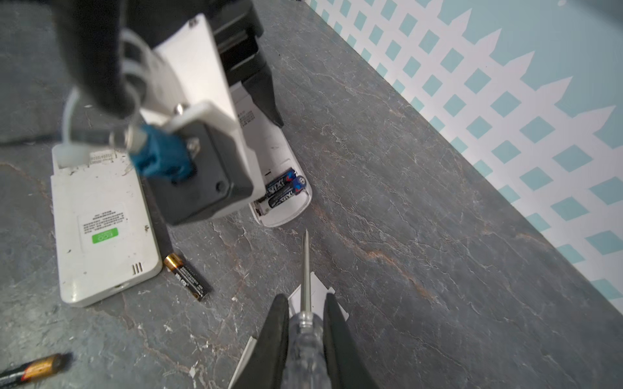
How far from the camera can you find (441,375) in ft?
0.649

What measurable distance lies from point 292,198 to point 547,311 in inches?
13.92

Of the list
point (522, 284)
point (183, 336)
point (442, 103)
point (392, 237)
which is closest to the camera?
point (183, 336)

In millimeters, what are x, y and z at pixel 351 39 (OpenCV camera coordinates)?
(117, -361, 572)

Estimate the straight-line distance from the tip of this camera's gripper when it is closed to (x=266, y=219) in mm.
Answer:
108

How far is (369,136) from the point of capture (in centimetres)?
35.7

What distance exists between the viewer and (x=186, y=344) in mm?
158

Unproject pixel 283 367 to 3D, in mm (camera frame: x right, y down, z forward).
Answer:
(-6, 48, 61)

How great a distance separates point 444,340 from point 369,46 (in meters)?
0.570

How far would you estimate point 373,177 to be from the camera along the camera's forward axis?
0.309 metres

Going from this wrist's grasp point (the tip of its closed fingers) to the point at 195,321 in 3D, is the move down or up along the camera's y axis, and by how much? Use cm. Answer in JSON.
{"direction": "down", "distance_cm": 4.6}

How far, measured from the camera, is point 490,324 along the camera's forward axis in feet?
0.789

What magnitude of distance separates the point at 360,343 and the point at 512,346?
182mm

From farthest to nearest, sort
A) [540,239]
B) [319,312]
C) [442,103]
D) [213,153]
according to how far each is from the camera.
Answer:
[442,103] → [540,239] → [319,312] → [213,153]

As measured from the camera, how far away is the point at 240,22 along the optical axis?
0.116 m

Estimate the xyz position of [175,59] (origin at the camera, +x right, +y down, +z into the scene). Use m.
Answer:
(-0.066, -0.059, 0.109)

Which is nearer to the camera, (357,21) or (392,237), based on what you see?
(392,237)

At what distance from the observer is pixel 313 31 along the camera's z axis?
0.514 metres

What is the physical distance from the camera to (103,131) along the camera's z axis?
62mm

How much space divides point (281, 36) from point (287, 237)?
0.415 metres

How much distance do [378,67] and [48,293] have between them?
0.627 meters

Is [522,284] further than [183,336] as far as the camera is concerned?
Yes

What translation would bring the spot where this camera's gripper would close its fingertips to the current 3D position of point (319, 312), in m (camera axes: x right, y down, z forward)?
(0.013, 0.055, 0.101)

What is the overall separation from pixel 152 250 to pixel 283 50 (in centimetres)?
39.7

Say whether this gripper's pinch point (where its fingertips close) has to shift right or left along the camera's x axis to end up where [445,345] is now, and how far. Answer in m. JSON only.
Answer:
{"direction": "right", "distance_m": 0.136}

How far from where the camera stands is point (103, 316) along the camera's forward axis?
0.154 m

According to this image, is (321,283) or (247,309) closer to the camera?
(247,309)
